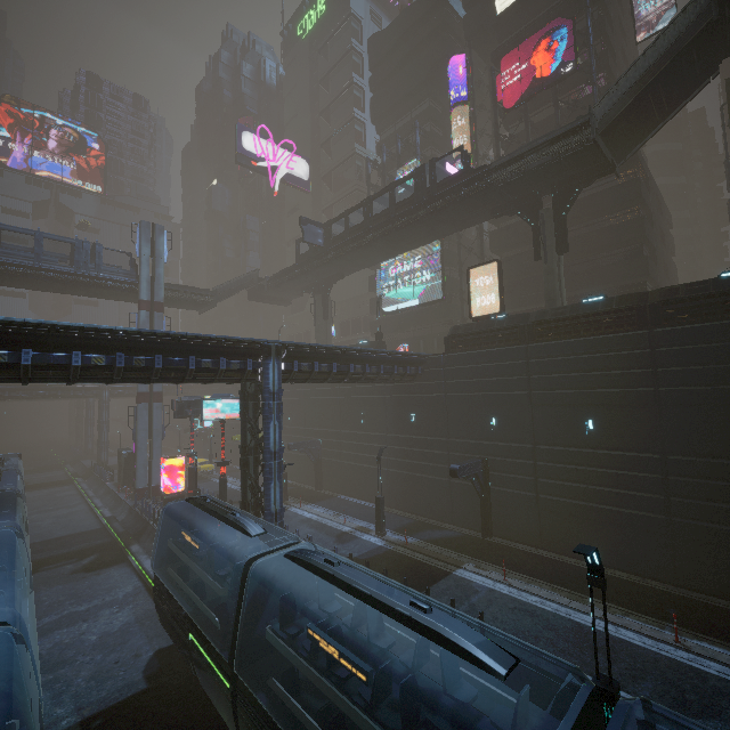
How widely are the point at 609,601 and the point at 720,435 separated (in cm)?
872

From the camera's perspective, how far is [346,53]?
6031cm

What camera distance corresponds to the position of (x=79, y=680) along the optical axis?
13.7 metres

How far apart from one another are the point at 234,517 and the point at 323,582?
171 inches

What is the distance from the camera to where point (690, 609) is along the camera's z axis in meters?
15.0

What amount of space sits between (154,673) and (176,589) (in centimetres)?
275

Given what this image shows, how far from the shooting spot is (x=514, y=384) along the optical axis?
883 inches

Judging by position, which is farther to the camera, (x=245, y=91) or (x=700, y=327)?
(x=245, y=91)

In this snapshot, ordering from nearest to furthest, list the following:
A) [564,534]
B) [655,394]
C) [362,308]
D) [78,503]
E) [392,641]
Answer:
[392,641], [655,394], [564,534], [78,503], [362,308]

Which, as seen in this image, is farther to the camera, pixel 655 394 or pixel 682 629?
pixel 655 394

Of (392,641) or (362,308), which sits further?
(362,308)

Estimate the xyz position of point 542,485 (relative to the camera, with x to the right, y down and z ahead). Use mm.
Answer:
(10250, 6954, 21094)

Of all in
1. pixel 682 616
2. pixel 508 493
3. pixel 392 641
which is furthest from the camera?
pixel 508 493

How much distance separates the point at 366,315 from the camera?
178 ft

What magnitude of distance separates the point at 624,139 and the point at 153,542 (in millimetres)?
40034

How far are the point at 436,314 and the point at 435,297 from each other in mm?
1853

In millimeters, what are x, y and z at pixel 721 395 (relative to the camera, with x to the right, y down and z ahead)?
(15457, 1311, 15828)

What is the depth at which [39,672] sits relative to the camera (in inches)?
560

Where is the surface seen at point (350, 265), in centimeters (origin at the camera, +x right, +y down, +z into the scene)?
(-154, -1076, 3934)

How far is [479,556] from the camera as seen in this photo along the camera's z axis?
67.4 feet

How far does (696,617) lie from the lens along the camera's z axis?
14516mm

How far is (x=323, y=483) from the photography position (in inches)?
1435

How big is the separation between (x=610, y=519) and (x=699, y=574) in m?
3.65
